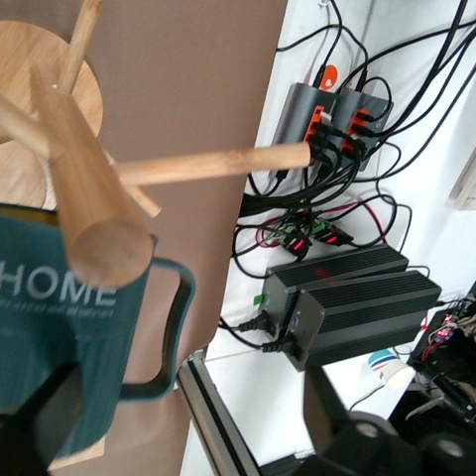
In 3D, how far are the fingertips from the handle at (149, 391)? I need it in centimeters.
5.3 cm away.
